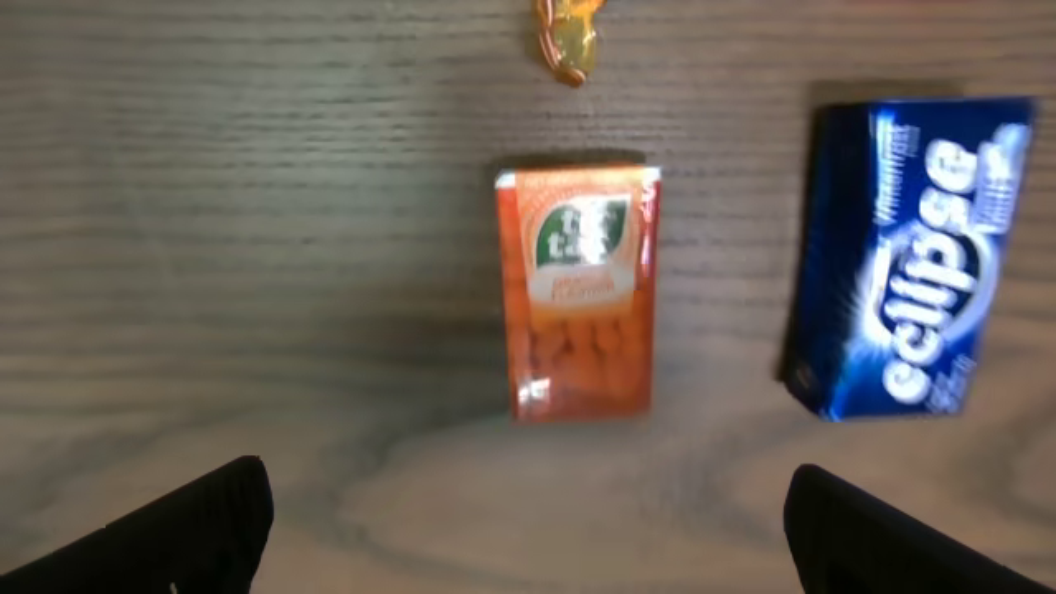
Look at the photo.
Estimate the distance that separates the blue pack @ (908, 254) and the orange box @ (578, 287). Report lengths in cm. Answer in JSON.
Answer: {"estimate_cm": 7.3}
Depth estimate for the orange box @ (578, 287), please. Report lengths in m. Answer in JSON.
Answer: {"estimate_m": 0.124}
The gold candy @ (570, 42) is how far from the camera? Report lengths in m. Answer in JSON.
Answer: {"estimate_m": 0.121}
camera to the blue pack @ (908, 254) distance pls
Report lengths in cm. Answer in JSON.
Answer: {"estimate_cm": 11.8}
